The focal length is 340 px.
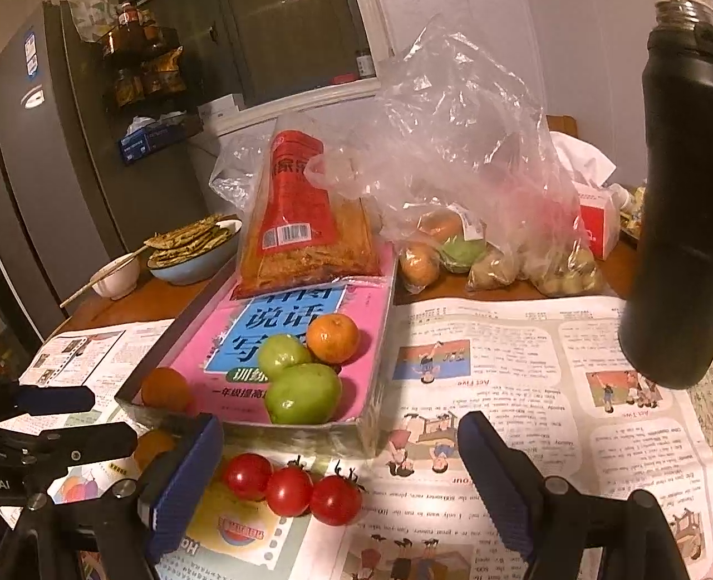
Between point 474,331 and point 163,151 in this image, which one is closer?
point 474,331

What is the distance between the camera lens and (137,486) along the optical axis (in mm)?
64

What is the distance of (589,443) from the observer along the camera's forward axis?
0.167m

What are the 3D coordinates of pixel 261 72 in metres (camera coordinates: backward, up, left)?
(-1.221, 0.953, 0.394)

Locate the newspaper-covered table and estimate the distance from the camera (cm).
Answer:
(513, 380), 22.9 cm

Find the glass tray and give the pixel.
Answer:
(374,424)

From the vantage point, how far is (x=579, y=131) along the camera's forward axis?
977mm

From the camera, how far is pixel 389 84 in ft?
1.021

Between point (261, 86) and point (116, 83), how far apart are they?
639 millimetres

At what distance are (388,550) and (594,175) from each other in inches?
17.52

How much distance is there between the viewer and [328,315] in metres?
0.271

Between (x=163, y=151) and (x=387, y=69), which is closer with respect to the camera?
(x=387, y=69)

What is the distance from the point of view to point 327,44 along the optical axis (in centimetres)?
113.7

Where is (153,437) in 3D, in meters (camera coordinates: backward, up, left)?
(-0.204, -0.107, 0.151)

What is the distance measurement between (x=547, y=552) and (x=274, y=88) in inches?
61.60

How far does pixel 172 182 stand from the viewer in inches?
47.26

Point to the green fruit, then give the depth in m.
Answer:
(303,394), 0.202 m

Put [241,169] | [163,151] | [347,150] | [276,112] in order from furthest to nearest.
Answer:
[276,112] > [163,151] > [241,169] > [347,150]

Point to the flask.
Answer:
[694,196]

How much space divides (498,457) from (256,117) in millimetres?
1483

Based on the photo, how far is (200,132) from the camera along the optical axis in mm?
1171
